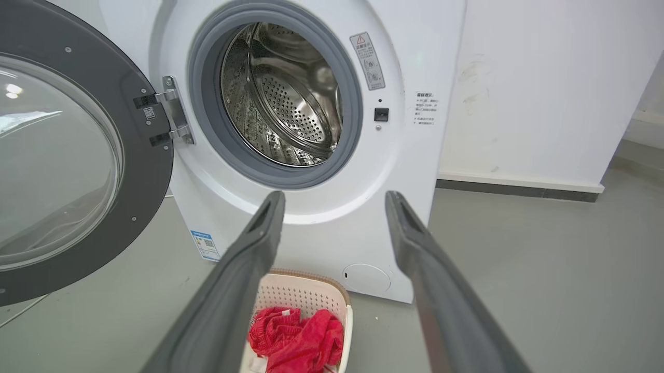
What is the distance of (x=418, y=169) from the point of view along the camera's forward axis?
16.75 inches

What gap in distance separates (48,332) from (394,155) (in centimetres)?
97.3

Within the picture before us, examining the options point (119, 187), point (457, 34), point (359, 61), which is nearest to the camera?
point (457, 34)

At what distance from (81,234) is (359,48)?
55.6 cm

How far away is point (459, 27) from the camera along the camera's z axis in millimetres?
311

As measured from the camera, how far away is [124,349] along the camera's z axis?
1.935 ft

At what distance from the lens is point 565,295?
0.633m

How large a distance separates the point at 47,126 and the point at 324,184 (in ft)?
1.453

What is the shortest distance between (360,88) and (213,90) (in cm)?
31.2

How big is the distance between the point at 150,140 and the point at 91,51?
162 millimetres

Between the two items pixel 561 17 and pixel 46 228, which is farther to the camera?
pixel 561 17

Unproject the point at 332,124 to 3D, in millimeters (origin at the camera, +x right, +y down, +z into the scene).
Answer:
(13, -198, 851)

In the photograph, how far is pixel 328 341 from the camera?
1.664 feet

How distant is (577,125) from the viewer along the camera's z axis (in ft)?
2.713

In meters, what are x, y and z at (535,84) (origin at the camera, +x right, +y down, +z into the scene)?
(0.662, -0.322, 0.803)

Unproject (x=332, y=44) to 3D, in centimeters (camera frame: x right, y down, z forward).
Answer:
(0.6, -20.8, 38.1)

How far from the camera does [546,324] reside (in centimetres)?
57.7

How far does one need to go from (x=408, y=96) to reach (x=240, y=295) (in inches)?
14.46

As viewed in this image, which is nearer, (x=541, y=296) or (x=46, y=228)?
(x=46, y=228)

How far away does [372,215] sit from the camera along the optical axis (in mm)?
504

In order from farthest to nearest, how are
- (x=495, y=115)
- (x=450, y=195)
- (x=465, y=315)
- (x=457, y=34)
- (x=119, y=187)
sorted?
(x=450, y=195), (x=495, y=115), (x=119, y=187), (x=457, y=34), (x=465, y=315)

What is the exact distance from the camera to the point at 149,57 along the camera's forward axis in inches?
18.36
